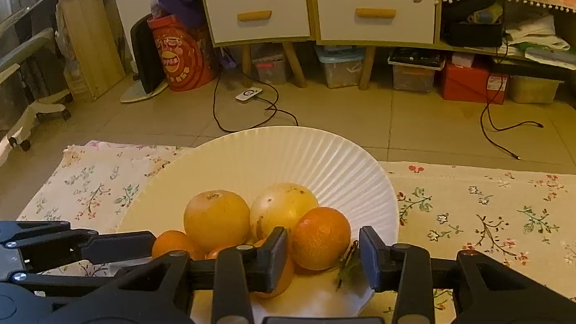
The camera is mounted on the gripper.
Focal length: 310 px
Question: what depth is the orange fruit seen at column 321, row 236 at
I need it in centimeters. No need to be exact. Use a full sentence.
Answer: Relative to the camera, the orange fruit seen at column 321, row 236 sits at a depth of 16 cm.

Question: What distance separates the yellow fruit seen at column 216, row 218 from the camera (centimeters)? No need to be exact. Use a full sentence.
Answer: The yellow fruit seen at column 216, row 218 appears at a camera distance of 20 cm.

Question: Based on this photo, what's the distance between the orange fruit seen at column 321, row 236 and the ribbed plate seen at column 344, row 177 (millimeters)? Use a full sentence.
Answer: A string stretched from the orange fruit seen at column 321, row 236 to the ribbed plate seen at column 344, row 177 would measure 75 mm.

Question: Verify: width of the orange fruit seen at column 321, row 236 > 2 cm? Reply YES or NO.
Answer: YES

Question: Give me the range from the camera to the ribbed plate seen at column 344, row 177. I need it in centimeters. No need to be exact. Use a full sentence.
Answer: Measured from the camera, the ribbed plate seen at column 344, row 177 is 23 cm away.

